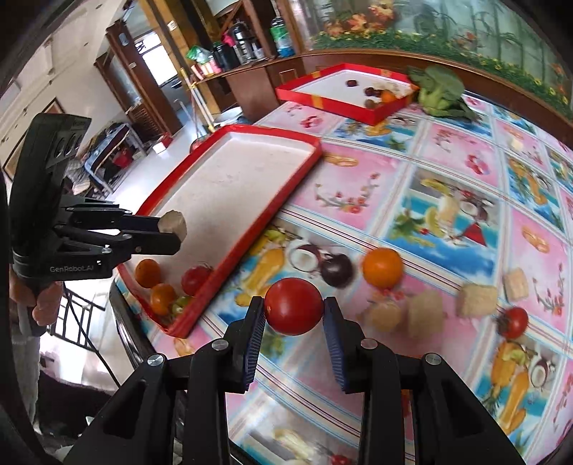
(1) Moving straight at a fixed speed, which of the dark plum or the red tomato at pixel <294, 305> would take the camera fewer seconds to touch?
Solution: The red tomato
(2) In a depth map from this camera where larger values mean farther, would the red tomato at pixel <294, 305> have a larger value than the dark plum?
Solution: No
